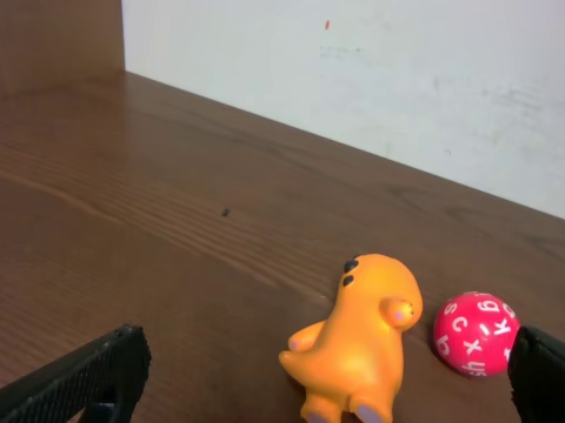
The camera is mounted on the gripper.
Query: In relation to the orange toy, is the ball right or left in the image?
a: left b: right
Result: b
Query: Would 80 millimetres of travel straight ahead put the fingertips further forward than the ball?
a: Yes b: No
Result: b
